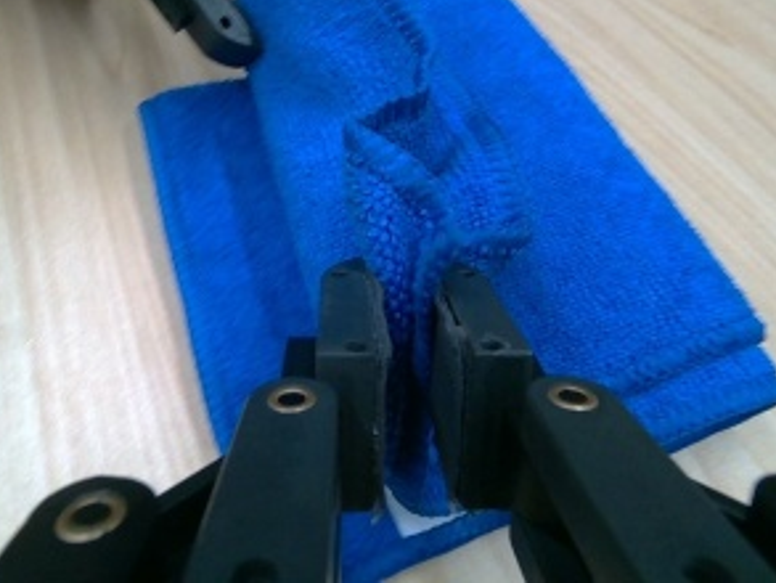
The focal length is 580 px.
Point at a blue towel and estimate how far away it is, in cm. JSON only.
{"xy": [409, 147], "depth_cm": 11.7}
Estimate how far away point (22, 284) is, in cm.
16.1
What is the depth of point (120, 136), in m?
0.192
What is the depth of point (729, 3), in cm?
24.6
